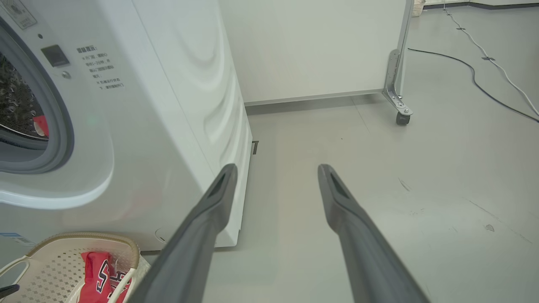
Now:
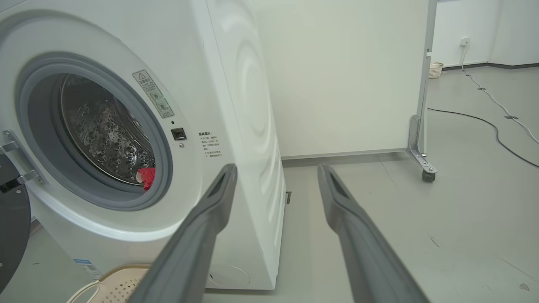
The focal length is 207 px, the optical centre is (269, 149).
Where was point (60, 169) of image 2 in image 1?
out of view
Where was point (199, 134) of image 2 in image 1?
[79, 51]
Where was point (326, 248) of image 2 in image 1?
[293, 198]
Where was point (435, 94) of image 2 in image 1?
[415, 33]
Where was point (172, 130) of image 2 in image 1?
[44, 50]
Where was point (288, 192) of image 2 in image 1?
[254, 141]
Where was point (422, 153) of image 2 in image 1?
[398, 95]
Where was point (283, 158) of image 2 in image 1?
[247, 104]
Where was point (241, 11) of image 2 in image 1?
out of view
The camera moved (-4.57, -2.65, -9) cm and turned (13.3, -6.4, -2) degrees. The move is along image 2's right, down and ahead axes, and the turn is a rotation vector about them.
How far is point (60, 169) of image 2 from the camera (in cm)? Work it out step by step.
Same point in image 1: out of view, so can't triangulate
Depth by eye ~ 40.2 cm
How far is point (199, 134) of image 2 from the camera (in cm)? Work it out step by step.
Same point in image 1: (79, 51)
Lens distortion: too large to triangulate
Depth by eye ~ 30.4 cm
